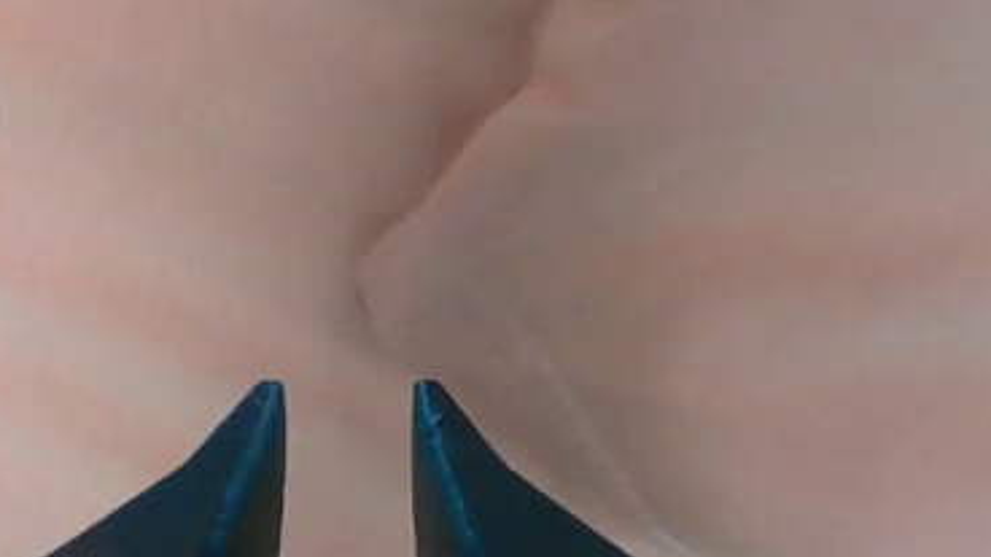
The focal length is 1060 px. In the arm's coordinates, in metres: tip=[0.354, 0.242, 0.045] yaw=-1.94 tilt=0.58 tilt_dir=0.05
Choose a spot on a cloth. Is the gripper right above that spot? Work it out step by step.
Cloth: pixel (658, 28)
Spot straight below the gripper: (393, 325)
Gap right in the picture ≈ 0.038 m
Gap up in the picture ≈ 0.050 m
Picture right, in the arm's axes = (cos(yaw), sin(yaw)) = (cos(-1.94), sin(-1.94)) = (-0.361, -0.933)
Picture up, in the arm's axes = (-sin(yaw), cos(yaw)) = (0.933, -0.361)
Move = gap right * picture right + gap up * picture up = 0.038 * (-0.361, -0.933) + 0.050 * (0.933, -0.361) = (0.033, -0.054) m
Target = tip + move = (0.354, 0.242) + (0.033, -0.054) = (0.387, 0.188) m
Distance to move = sqrt(0.033^2 + (-0.054)^2) = 0.063 m
Lined up (within 0.02 m)? 0.063 >= 0.02, so no
